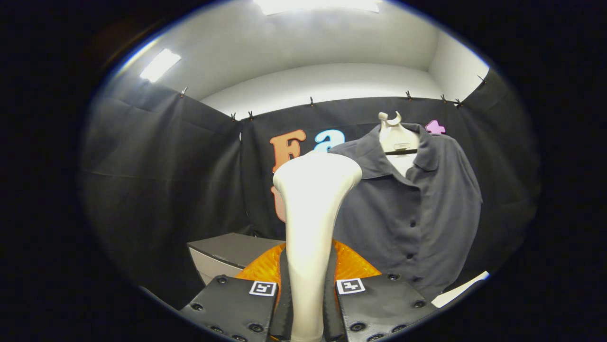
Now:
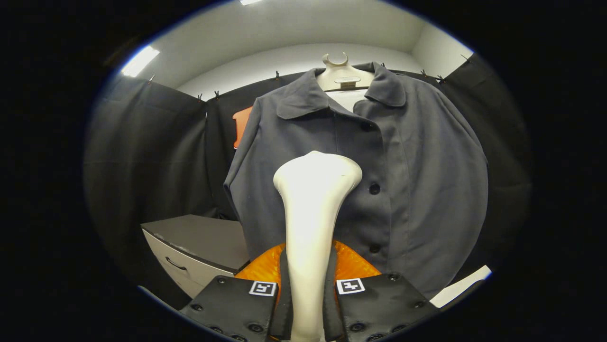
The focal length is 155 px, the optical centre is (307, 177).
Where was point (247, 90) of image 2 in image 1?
[282, 114]
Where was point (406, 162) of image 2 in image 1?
[432, 208]
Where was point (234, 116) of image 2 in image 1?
[271, 140]
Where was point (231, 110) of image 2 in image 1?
[268, 134]
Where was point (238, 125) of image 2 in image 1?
[277, 151]
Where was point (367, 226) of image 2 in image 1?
[406, 244]
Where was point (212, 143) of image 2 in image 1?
[248, 164]
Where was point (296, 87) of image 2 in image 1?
[365, 149]
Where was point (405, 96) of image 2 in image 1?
[437, 160]
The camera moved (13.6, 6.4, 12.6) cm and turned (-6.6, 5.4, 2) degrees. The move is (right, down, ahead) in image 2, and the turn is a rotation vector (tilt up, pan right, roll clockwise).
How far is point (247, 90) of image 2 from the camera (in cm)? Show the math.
Same point in image 1: (282, 114)
Lens distortion: too large to triangulate
Depth: about 97.6 cm
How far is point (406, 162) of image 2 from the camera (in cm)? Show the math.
Same point in image 1: (432, 208)
Lens distortion: too large to triangulate
Depth: about 18.8 cm
